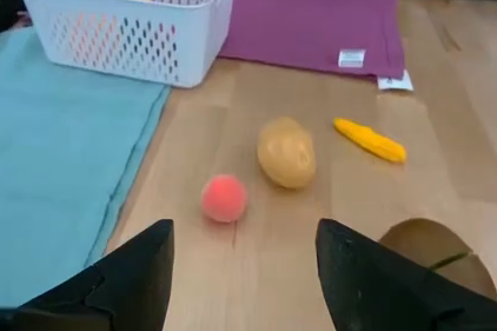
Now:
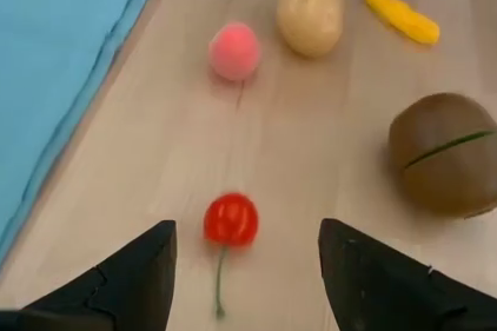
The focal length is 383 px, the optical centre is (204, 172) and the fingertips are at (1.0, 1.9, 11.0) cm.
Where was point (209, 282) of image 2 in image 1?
out of view
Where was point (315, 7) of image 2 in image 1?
[289, 148]
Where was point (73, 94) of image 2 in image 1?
[88, 248]
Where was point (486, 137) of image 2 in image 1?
[459, 260]
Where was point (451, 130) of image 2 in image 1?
[427, 255]
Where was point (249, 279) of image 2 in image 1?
out of view
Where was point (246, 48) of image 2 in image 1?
[233, 196]
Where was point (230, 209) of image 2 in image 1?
out of view
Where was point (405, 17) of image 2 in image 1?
[372, 139]
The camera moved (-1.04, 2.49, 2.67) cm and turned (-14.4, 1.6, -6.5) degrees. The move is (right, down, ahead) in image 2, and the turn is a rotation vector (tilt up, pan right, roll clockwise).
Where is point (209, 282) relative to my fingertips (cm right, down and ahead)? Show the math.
Same point in image 1: out of view, so can't triangulate
Estimated depth ≈ 17.2 cm
Right of the camera = (x - centre x) * depth / focal length = (209 - 204) * 17.2 / 383 = 0.2 cm
Down from the camera = (y - centre y) * depth / focal length = (282 - 172) * 17.2 / 383 = 4.9 cm
Offset = (right, down, depth) - fingertips = (0.2, 4.9, 17.2) - (1.0, 1.9, 11.0) = (-0.8, 3.0, 6.2) cm
Would closing now pinch that exact spot? no
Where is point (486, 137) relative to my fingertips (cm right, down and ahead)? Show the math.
Same point in image 1: (459, 260)
Lens distortion: small
Without the rotation = (459, 260) rotated by (14.4, -1.6, 6.5) degrees = (430, 188)
Shift in x = 430 - 486 = -56 px
Pixels from centre = 430 - 204 = 226 px
Depth = (focal length * move right - pixels from centre * move ahead) / shift = (383 * (-1.04) - 226 * 2.67) / (-56) = (-398.32 - 603.42) / (-56) = -1001.74 / (-56) = 17.9 cm
Right of the camera ≈ 13.4 cm
Down from the camera ≈ -1.7 cm
Offset = (right, down, depth) - fingertips = (13.4, -1.7, 17.9) - (1.0, 1.9, 11.0) = (12.4, -3.6, 6.9) cm
Would closing now pinch that exact spot? no
